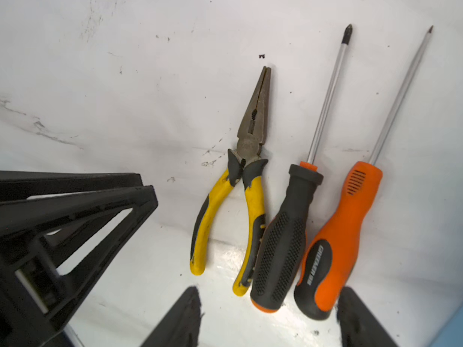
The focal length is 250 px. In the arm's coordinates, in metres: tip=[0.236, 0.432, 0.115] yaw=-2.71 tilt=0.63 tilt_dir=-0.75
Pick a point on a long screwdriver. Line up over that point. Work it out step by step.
Long screwdriver: at (280, 255)
Spot straight below the gripper: (293, 256)
Error right in the picture ~ -0.009 m
Error up in the picture ~ 0.000 m
Picture right, in the arm's axes = (cos(yaw), sin(yaw)) = (cos(-2.71), sin(-2.71)) = (-0.908, -0.418)
Picture up, in the arm's axes = (-sin(yaw), cos(yaw)) = (0.418, -0.908)
Move = error right * picture right + error up * picture up = -0.009 * (-0.908, -0.418) + 0.000 * (0.418, -0.908) = (0.008, 0.004) m
Target = tip + move = (0.236, 0.432) + (0.008, 0.004) = (0.244, 0.436) m
Distance to move = sqrt(0.008**2 + 0.004**2) = 0.009 m
Lined up before the move (within 0.02 m)? 0.009 < 0.02, so yes
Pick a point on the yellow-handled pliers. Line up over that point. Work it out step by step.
Yellow-handled pliers: at (244, 166)
Spot straight below the gripper: (293, 256)
Error right in the picture ~ -0.039 m
Error up in the picture ~ 0.056 m
Picture right, in the arm's axes = (cos(yaw), sin(yaw)) = (cos(-2.71), sin(-2.71)) = (-0.908, -0.418)
Picture up, in the arm's axes = (-sin(yaw), cos(yaw)) = (0.418, -0.908)
Move = error right * picture right + error up * picture up = -0.039 * (-0.908, -0.418) + 0.056 * (0.418, -0.908) = (0.059, -0.035) m
Target = tip + move = (0.236, 0.432) + (0.059, -0.035) = (0.295, 0.397) m
Distance to move = sqrt(0.059**2 + (-0.035)**2) = 0.069 m
Lined up before the move (within 0.02 m)? 0.069 >= 0.02, so no
